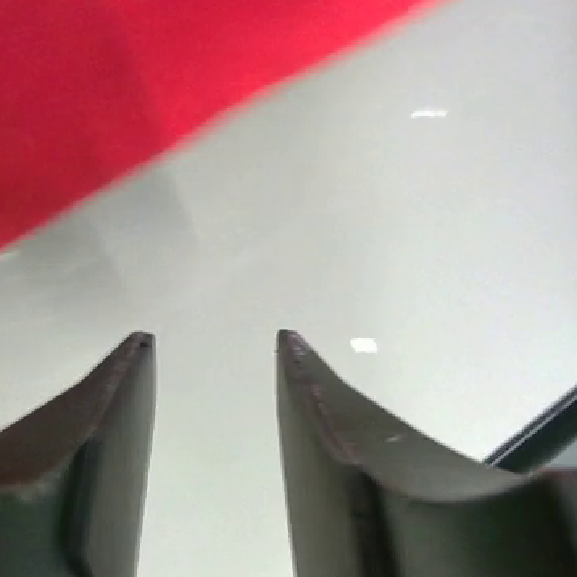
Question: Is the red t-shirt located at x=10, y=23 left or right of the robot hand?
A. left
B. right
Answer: A. left

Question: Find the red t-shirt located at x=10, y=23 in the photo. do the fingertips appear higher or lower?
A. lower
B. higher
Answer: A. lower

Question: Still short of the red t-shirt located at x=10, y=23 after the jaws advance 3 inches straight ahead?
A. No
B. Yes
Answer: A. No

